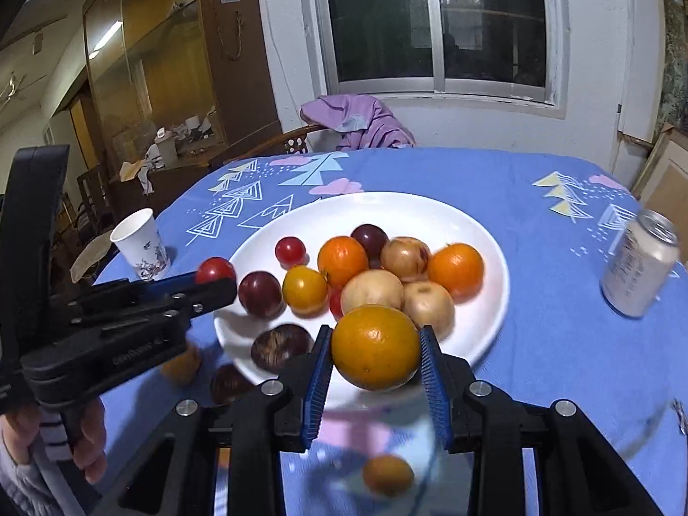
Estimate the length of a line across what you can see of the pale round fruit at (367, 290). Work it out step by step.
Physical size ~ 4.2 cm
Endpoints: (341, 293), (403, 287)
Size in the image = sqrt((403 - 341)**2 + (293 - 287)**2) = 62 px
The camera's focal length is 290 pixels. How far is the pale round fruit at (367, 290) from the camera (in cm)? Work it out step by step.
Depth = focal length * physical size / size in the image = 290 * 4.2 / 62 = 19.6 cm
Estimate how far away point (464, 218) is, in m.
0.285
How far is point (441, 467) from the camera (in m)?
0.145
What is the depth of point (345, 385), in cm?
17.8
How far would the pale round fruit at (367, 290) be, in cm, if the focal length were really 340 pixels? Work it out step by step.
Depth = focal length * physical size / size in the image = 340 * 4.2 / 62 = 23.0 cm
